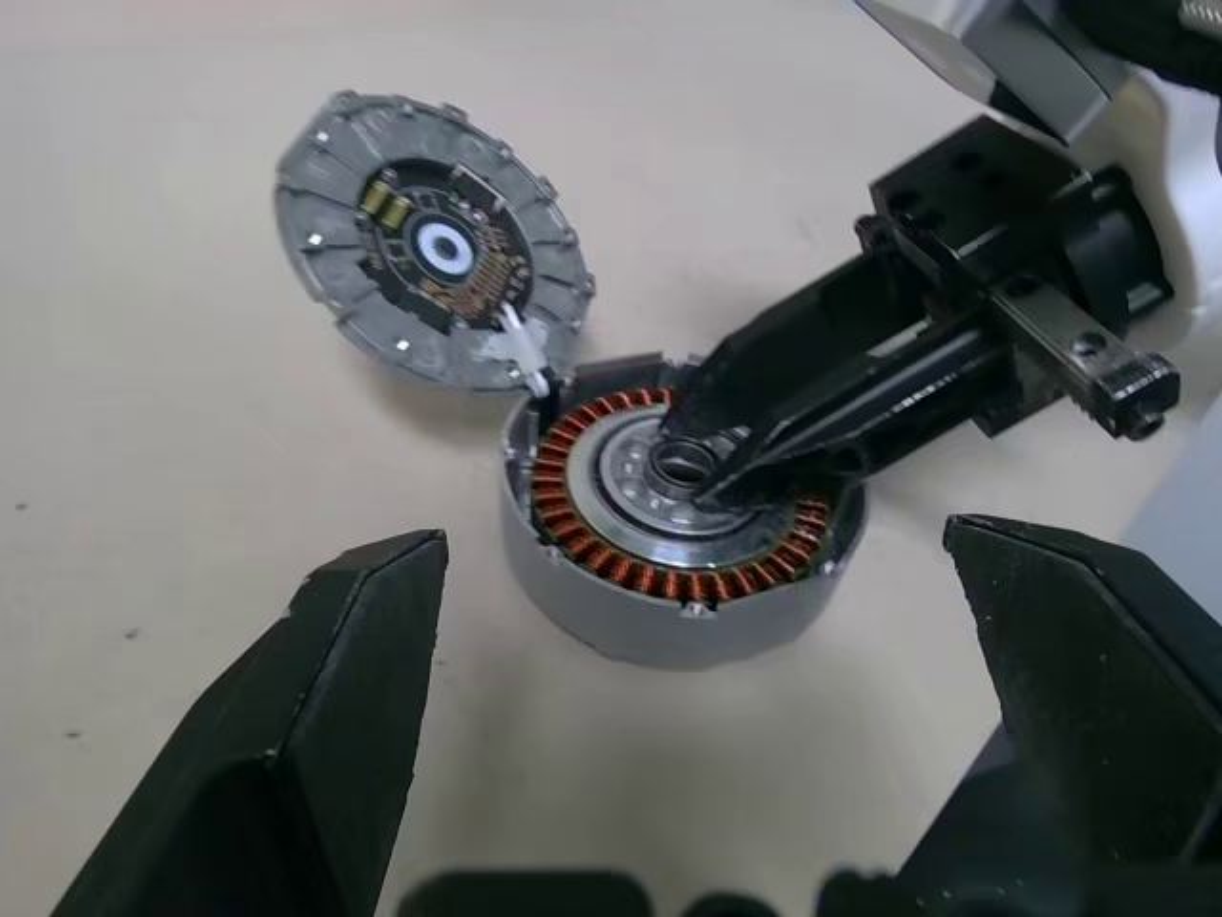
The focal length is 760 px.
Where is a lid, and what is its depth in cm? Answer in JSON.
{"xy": [440, 249], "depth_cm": 20.1}
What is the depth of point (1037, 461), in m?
0.241
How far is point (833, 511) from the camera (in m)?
0.181
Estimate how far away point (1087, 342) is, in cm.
13.2
